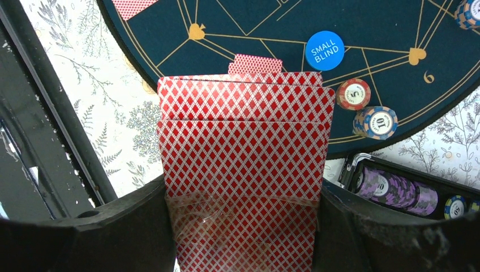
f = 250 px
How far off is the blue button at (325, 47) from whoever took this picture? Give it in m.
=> 0.315 m.
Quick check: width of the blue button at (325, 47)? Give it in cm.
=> 5.0 cm.
